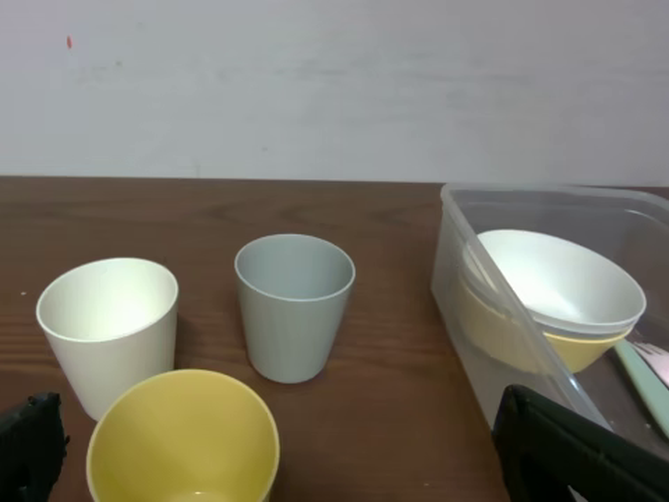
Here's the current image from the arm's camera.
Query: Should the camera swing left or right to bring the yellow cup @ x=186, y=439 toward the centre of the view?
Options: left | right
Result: left
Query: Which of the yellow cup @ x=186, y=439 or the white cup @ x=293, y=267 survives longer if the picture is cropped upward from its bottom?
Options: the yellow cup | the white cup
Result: the white cup
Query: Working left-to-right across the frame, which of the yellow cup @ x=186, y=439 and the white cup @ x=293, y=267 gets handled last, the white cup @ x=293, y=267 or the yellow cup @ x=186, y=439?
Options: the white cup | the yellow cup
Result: the white cup
